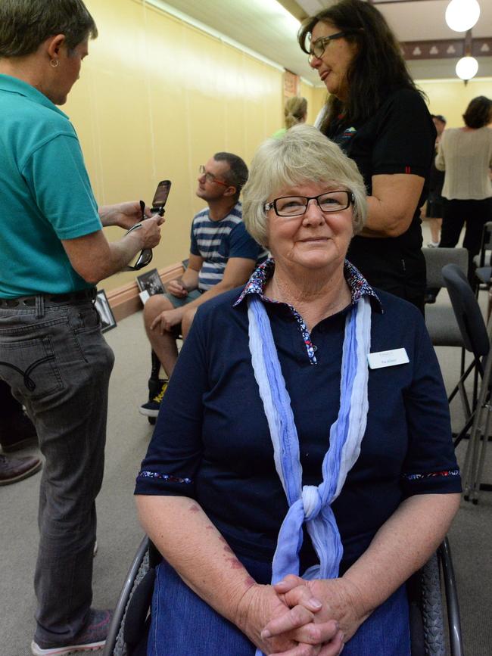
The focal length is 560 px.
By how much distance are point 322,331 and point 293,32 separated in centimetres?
761

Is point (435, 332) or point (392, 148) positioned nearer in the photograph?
point (392, 148)

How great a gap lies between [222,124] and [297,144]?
6293mm

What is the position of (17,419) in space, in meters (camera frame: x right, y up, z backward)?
(-1.13, -0.45, -2.75)

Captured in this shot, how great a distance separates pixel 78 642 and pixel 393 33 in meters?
2.01

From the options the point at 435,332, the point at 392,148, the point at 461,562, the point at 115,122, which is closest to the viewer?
the point at 392,148

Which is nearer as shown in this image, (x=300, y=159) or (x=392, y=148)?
(x=300, y=159)

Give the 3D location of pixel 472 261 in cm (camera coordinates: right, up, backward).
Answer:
(197, 58, -483)

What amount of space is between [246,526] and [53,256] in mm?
782

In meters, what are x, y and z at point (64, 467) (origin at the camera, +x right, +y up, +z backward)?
(-0.48, -0.37, -1.48)

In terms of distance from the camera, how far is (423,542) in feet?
3.53

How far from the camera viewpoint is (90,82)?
4363 mm

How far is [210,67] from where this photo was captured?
655 centimetres

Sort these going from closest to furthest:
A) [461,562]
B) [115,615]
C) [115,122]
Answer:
[115,615]
[461,562]
[115,122]

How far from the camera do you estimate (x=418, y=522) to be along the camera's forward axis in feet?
3.59

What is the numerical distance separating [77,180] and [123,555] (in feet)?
4.66

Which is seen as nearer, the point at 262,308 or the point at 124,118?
the point at 262,308

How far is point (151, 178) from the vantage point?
5.41 m

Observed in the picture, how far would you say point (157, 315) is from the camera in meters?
2.97

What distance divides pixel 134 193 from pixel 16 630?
4.05 metres

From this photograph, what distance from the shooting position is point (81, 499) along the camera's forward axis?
1.52 metres

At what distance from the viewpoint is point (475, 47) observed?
9672 millimetres

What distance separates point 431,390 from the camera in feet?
3.74
